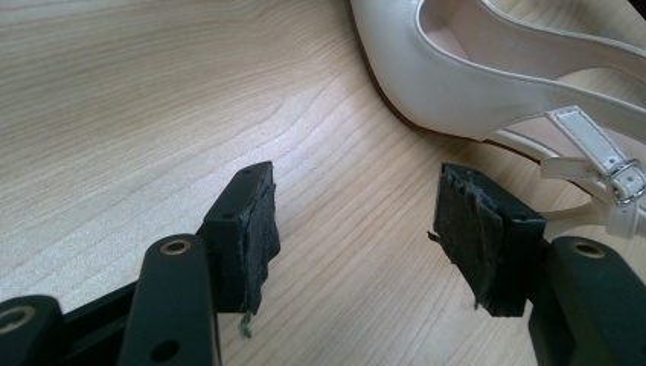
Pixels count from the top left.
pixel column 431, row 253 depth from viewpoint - 161mm
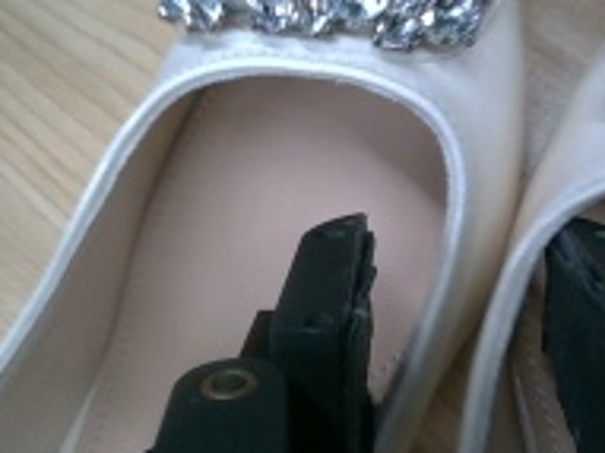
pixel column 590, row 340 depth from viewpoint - 78mm
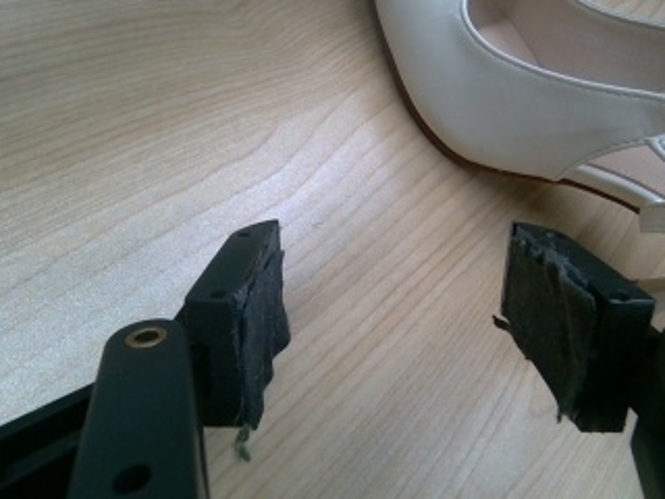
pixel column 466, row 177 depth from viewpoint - 177mm
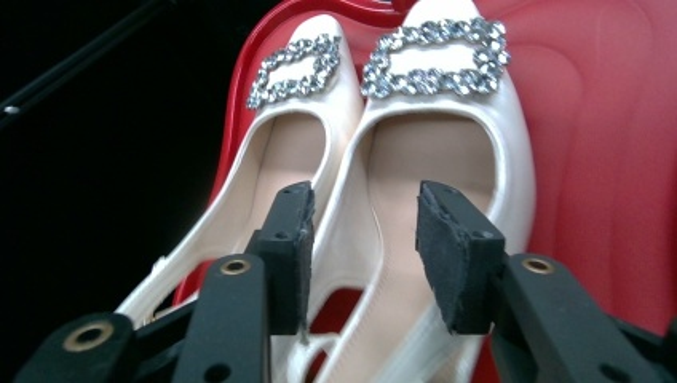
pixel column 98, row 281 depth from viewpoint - 1084mm
